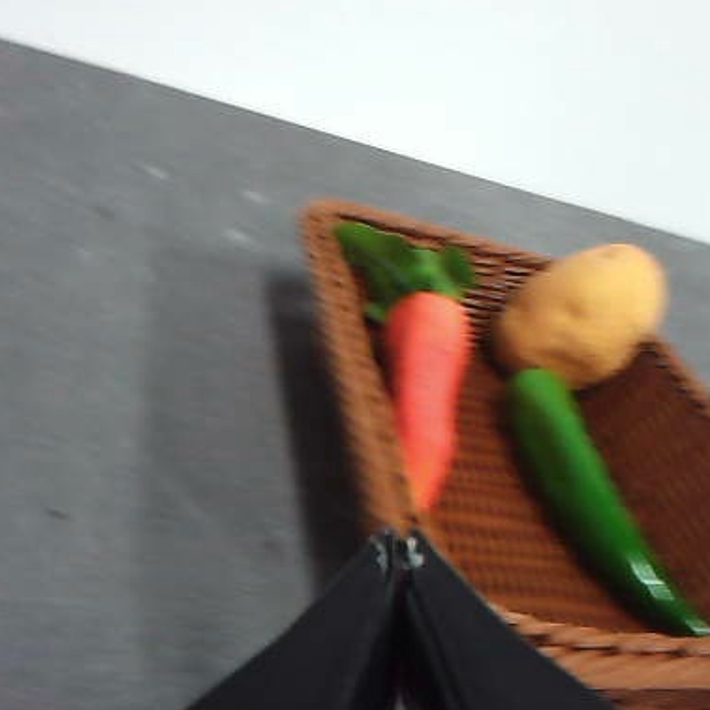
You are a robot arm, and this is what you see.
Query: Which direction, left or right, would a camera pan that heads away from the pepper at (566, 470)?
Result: left
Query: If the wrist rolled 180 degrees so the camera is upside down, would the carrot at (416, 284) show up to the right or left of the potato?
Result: right
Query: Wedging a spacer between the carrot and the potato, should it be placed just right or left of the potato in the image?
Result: left
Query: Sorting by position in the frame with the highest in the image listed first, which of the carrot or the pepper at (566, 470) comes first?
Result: the carrot
